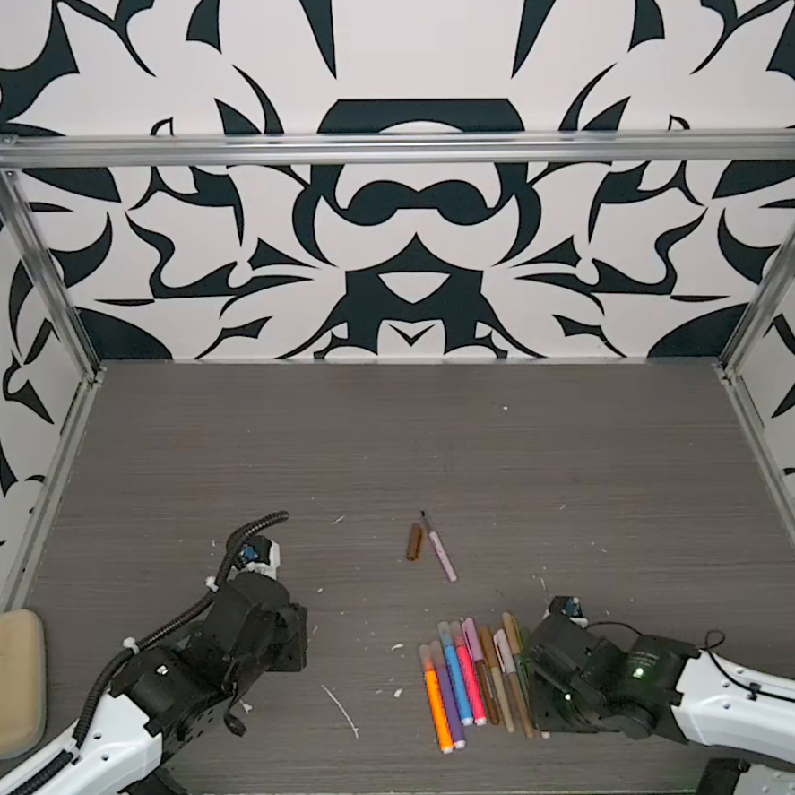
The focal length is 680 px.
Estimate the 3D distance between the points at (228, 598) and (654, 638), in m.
0.39
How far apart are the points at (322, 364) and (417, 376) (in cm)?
18.0
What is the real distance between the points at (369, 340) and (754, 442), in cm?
69.7
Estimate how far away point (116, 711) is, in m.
0.55
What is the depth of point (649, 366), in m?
1.25
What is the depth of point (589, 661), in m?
0.65
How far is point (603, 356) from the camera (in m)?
1.28
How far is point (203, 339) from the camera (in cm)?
123.8
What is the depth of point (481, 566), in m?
0.97
